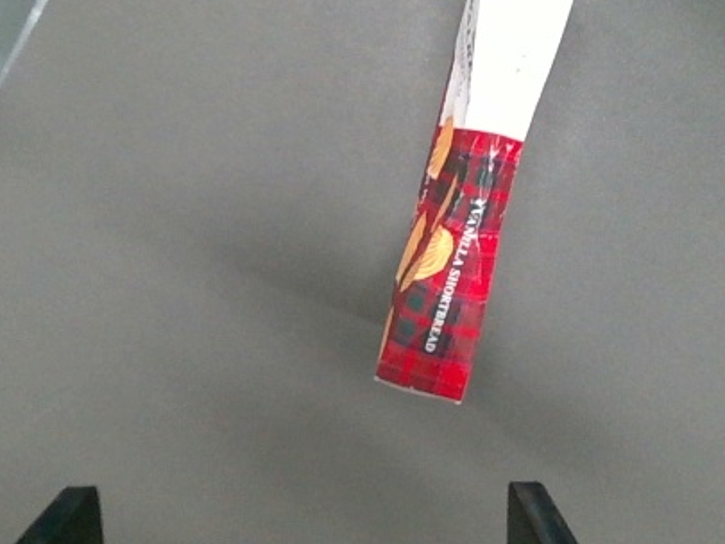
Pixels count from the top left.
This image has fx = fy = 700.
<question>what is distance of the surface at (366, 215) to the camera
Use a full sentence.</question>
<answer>From where the picture was taken, the surface at (366, 215) is about 412 mm away.</answer>
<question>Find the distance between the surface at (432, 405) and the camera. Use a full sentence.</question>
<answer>Judging by eye, the surface at (432, 405) is 427 mm from the camera.</answer>
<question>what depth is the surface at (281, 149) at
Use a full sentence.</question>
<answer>The estimated depth of the surface at (281, 149) from the camera is 410 mm.</answer>
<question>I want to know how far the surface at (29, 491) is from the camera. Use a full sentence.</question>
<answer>The distance from the camera to the surface at (29, 491) comes out to 468 mm.</answer>
